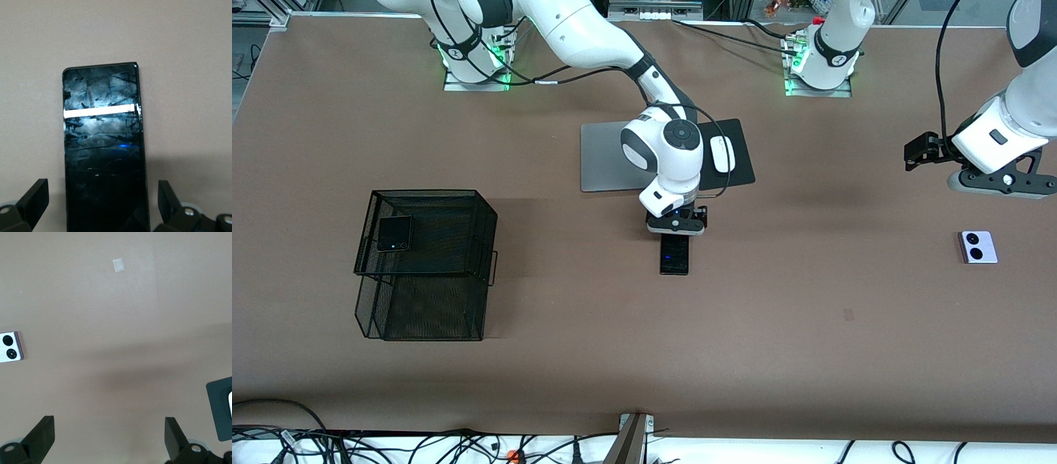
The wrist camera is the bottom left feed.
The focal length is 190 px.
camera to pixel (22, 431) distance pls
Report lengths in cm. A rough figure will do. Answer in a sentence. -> The depth of pixel (22, 431) is 63 centimetres.
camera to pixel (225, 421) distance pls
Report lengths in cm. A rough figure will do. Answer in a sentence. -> The depth of pixel (225, 421) is 55 centimetres.
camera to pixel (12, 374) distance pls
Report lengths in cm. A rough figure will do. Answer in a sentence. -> The depth of pixel (12, 374) is 58 centimetres.
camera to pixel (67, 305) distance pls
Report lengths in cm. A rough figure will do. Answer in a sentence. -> The depth of pixel (67, 305) is 52 centimetres.
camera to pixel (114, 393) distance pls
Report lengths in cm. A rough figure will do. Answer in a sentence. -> The depth of pixel (114, 393) is 57 centimetres.
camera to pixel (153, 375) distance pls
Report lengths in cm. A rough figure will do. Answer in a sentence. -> The depth of pixel (153, 375) is 54 centimetres.
